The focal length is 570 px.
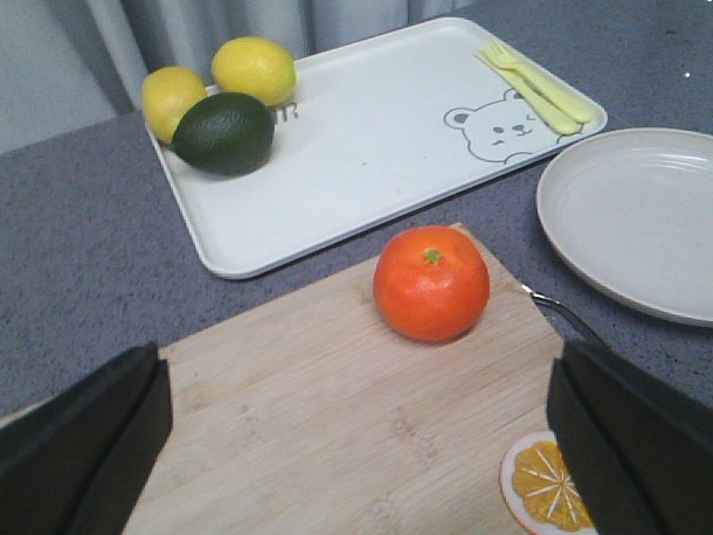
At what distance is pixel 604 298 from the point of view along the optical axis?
1.274 ft

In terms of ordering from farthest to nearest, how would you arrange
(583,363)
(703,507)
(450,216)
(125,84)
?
(125,84), (450,216), (583,363), (703,507)

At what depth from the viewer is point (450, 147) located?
20.05 inches

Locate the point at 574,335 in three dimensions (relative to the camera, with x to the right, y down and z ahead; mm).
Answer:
(139, 44, 370)

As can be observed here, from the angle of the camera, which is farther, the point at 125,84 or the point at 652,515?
the point at 125,84

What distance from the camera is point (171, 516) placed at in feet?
0.998

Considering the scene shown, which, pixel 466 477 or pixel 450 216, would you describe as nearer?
pixel 466 477

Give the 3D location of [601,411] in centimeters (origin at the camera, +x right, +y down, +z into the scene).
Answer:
(3.7, 2.2, 8.8)

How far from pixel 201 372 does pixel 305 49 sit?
1.415 ft

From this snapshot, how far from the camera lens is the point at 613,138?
465mm

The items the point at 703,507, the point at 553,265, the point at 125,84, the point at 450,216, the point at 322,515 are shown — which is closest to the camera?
the point at 703,507

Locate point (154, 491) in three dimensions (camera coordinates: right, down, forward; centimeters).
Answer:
(-10.8, 11.9, 31.3)

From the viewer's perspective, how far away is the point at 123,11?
0.541 m

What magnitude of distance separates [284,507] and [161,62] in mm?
488

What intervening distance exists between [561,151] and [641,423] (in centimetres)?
44.8

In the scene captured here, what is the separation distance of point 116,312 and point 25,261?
10.4 cm

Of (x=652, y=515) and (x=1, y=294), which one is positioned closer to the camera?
(x=652, y=515)

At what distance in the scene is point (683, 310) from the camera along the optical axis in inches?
14.54

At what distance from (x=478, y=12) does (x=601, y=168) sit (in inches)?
12.91

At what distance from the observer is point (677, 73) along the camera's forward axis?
56.9 cm

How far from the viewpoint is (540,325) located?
1.181 ft

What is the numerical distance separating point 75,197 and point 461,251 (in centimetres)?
35.2

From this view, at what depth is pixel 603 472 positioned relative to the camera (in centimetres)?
8.7
